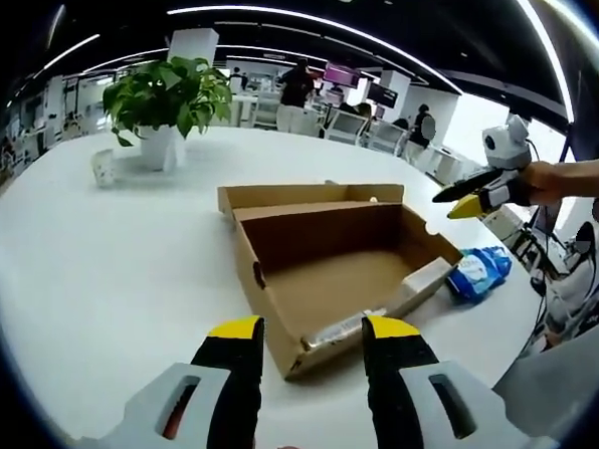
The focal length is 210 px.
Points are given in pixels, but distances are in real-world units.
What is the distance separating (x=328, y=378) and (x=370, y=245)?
0.830 ft

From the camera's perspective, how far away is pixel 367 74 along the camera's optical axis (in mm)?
5582

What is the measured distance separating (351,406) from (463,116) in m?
6.240

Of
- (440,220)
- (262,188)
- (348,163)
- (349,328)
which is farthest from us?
(348,163)

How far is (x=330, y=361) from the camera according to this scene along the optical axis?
197mm

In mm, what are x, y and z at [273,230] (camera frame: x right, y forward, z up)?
(-31, 254, -7)

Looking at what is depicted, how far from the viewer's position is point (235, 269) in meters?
0.281

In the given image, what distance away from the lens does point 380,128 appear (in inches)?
111.80

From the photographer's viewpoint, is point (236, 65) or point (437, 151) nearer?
point (437, 151)

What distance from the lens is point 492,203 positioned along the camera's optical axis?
189 mm

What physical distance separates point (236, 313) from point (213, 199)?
0.854ft

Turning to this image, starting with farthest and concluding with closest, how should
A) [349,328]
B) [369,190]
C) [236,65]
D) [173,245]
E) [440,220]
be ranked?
[236,65], [440,220], [369,190], [173,245], [349,328]

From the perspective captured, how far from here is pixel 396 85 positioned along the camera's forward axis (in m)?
4.995

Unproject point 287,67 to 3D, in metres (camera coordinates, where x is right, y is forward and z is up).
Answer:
(-0.448, 5.180, 4.759)

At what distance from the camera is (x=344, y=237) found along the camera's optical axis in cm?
32.8

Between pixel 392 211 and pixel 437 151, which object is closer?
pixel 392 211

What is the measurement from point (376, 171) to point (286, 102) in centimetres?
230.8

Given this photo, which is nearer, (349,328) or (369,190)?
(349,328)

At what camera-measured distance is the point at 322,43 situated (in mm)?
4122

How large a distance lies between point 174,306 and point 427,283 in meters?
0.315

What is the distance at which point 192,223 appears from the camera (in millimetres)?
337

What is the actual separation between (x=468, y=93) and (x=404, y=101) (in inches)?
90.72

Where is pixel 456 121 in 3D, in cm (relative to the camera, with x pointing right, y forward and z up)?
(406.8, 394.4, 276.3)
